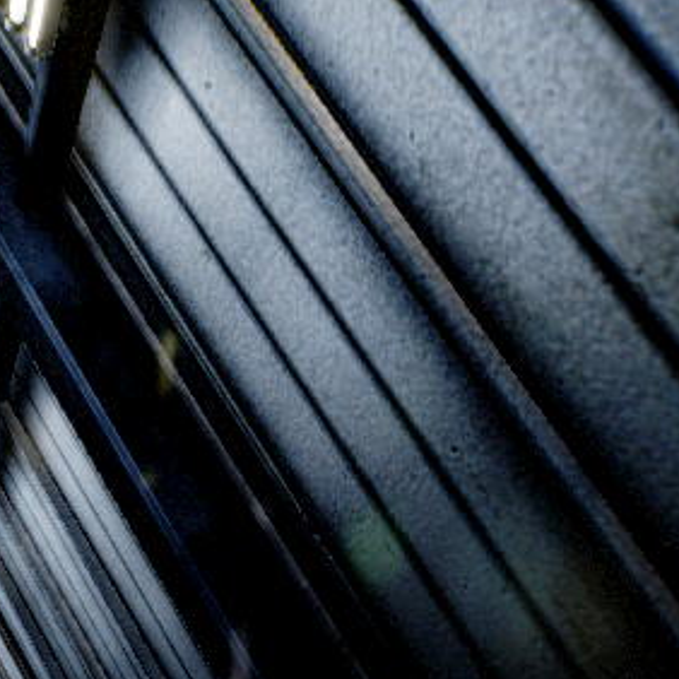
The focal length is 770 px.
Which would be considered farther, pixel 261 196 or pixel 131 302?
pixel 131 302

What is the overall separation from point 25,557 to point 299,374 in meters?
5.43

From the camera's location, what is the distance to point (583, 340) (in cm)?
262

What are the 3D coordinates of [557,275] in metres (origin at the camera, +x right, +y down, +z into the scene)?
(0.65, -0.17, 2.63)

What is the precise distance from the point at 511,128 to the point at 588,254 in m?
0.45

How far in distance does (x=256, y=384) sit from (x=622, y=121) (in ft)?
6.56

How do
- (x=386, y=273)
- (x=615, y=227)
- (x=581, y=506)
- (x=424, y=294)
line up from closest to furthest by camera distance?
(x=615, y=227) < (x=581, y=506) < (x=424, y=294) < (x=386, y=273)

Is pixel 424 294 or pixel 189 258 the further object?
pixel 189 258

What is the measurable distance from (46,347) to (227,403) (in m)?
1.04

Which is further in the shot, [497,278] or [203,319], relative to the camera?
[203,319]

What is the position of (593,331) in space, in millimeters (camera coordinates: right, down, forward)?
(753, -1, 2592)

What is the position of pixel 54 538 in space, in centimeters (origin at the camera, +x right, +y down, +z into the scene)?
(-264, 182, 667)

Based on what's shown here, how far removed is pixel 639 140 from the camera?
2.39m

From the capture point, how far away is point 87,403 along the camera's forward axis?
3.92m

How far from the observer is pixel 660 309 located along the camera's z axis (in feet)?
8.01

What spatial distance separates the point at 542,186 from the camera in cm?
260

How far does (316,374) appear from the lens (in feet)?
11.5

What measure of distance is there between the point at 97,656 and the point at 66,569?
96cm

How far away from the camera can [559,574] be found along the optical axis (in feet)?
9.47

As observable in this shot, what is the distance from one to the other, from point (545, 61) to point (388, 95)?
0.56 m

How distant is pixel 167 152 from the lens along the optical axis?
3.84m

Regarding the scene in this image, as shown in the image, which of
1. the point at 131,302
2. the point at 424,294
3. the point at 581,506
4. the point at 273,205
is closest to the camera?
the point at 581,506

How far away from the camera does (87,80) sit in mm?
4086
